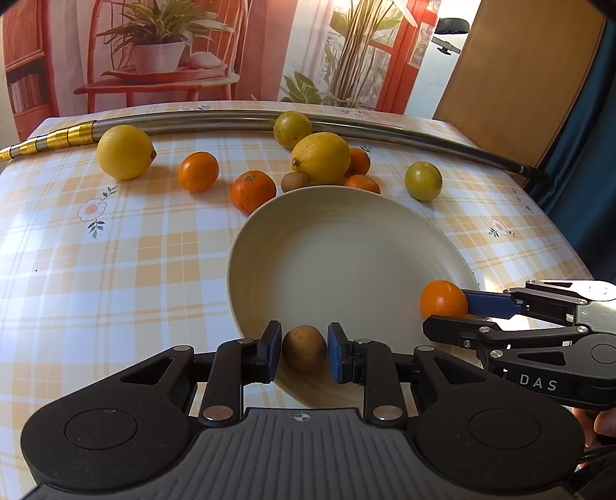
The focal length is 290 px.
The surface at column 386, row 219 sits 25.8cm from the camera.
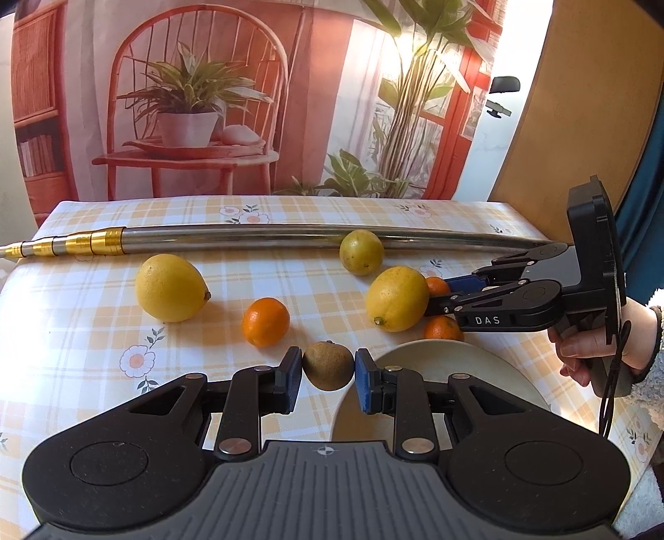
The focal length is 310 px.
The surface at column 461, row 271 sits 38.0cm from the camera.
